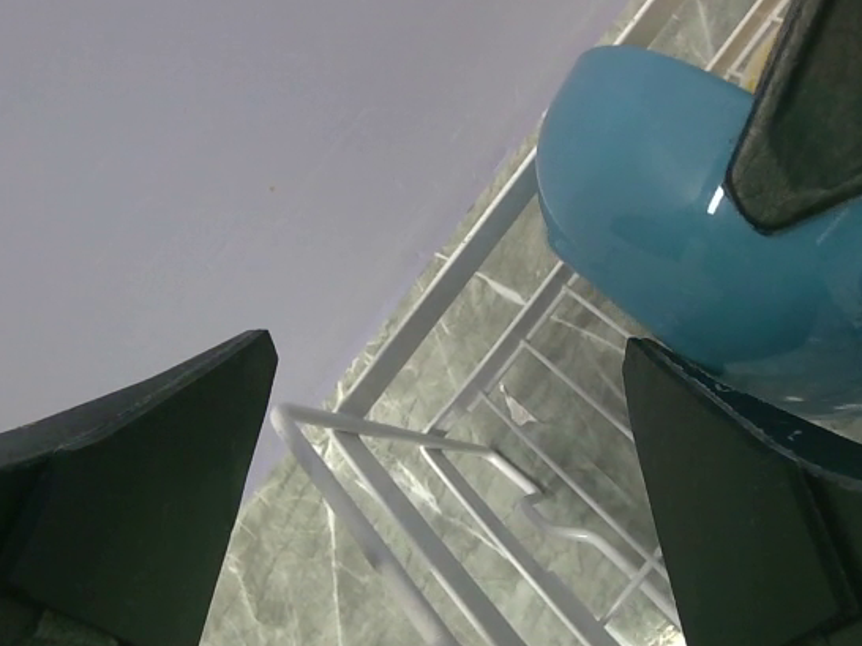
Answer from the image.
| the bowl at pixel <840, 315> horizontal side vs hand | right |
